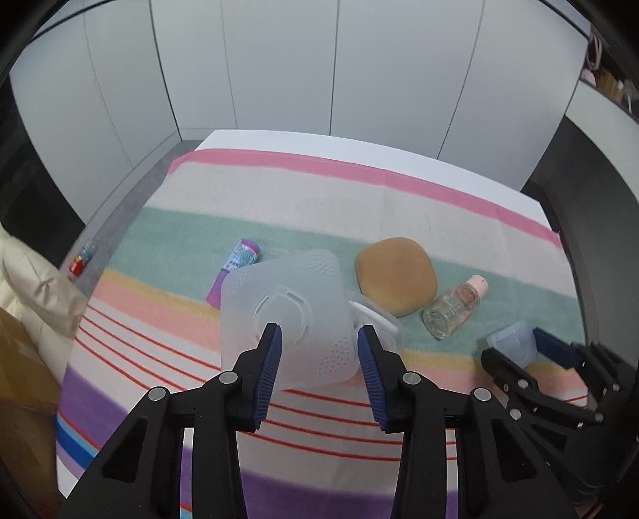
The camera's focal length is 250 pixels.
(1) How much is the distance from the spot at pixel (430, 203) to the spot at pixel (297, 362)? Report lengths in centimetres. Number only.
Solution: 21.2
(2) Is the spot at pixel (430, 203) set back farther from the camera than the spot at pixel (306, 127)? (Y/N)
Solution: N
(3) Which has the lower depth value, the spot at pixel (297, 362) or the spot at pixel (133, 297)?
Solution: spot at pixel (297, 362)
(4) does the spot at pixel (397, 86) sit closer to the lens than the spot at pixel (324, 238) does
(Y/N)
Solution: N
(5) Where along the depth axis is the spot at pixel (390, 313), counting from the camera? Report lengths in centimetres. Number only.
Solution: 16.1
(6) Tell me how far it is between the spot at pixel (324, 238) and the spot at pixel (306, 127). Report lengths in centimetres. Number only.
Solution: 94.1
